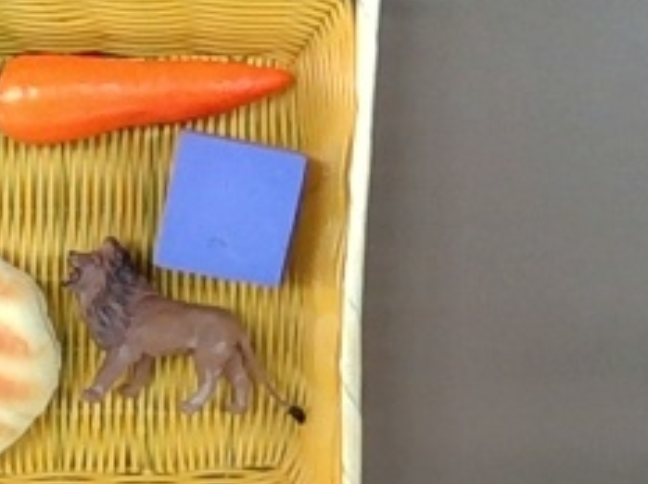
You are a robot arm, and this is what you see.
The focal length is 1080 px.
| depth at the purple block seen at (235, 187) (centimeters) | 49 |
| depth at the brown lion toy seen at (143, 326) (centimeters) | 53 |
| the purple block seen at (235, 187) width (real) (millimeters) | 58 |
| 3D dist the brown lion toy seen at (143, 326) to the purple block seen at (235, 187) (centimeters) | 9 |
